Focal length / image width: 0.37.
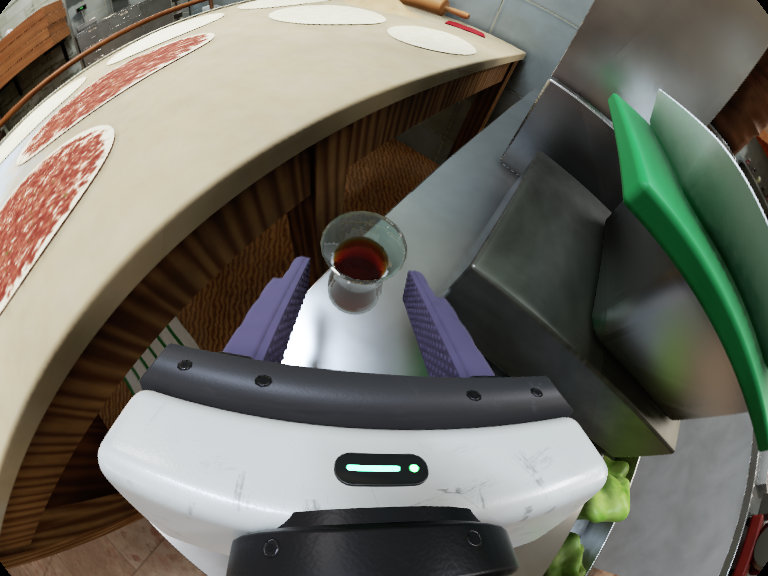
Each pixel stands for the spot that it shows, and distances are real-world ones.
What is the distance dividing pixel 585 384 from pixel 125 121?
58.7cm

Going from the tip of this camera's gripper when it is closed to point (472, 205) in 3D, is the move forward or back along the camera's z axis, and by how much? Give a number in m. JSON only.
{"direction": "forward", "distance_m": 0.138}

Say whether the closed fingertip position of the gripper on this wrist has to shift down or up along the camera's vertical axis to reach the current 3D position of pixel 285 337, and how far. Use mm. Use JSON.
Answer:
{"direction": "down", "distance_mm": 31}

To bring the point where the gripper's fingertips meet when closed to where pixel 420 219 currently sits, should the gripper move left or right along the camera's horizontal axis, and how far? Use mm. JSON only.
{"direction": "right", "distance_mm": 61}

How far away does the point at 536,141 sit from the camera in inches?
13.26

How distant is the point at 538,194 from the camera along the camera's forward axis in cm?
23.9

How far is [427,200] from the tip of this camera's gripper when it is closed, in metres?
0.176

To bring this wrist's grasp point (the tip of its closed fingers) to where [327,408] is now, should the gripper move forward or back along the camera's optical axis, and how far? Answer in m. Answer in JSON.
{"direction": "back", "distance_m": 0.144}

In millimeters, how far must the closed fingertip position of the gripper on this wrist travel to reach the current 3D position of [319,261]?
359

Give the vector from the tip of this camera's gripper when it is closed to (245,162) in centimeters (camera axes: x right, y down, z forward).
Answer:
(-10.2, -10.3, 0.4)

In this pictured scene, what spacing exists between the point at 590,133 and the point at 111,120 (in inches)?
26.02

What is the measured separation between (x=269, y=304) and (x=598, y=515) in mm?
408

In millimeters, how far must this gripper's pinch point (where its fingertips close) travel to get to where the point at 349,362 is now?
77

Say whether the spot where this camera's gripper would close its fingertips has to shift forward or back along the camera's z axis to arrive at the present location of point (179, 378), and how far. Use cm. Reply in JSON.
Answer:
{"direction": "back", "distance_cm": 14.9}

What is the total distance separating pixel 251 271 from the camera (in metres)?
0.853

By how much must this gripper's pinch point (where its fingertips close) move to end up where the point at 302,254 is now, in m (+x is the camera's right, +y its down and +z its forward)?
(-0.147, -0.062, 0.352)

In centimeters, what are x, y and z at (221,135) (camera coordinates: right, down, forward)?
(-15.9, -14.9, 21.9)

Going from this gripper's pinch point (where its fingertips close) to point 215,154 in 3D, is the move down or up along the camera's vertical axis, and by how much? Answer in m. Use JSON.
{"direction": "up", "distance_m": 0.115}

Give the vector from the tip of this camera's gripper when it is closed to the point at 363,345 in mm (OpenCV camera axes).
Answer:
(1, 57, 38)

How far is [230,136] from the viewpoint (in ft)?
0.721
